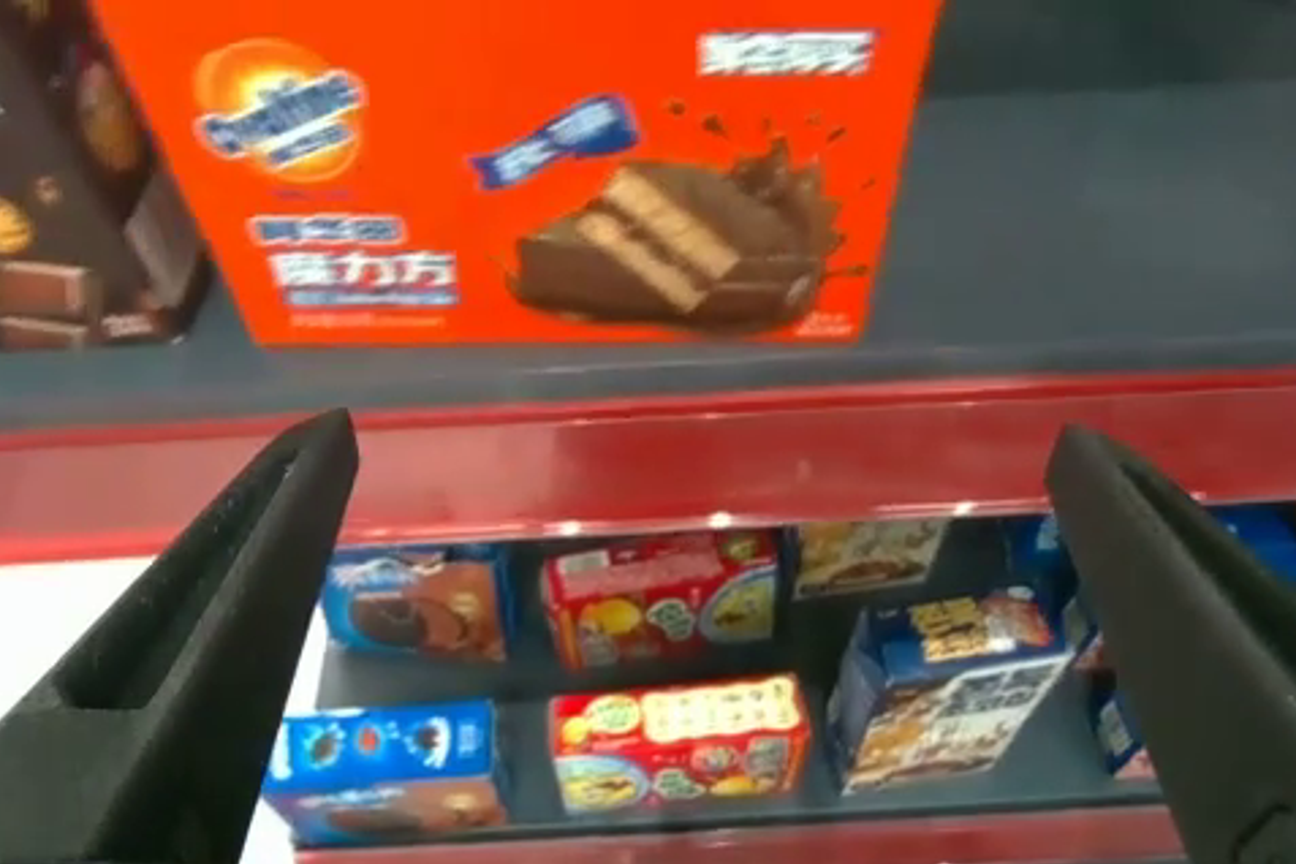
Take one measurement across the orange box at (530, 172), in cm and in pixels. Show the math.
Physical size ≈ 15.6 cm
Opposite edges: (175, 172), (897, 172)
Apparent size = 897 - 175 = 722 px
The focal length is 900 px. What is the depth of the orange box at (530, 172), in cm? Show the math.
Depth = focal length · physical size / apparent size = 900 · 15.6 / 722 = 19.4 cm
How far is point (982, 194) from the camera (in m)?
0.263
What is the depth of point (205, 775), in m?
0.084
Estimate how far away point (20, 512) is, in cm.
22.0
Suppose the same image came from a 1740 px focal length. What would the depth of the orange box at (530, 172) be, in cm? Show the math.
Depth = focal length · physical size / apparent size = 1740 · 15.6 / 722 = 37.6 cm
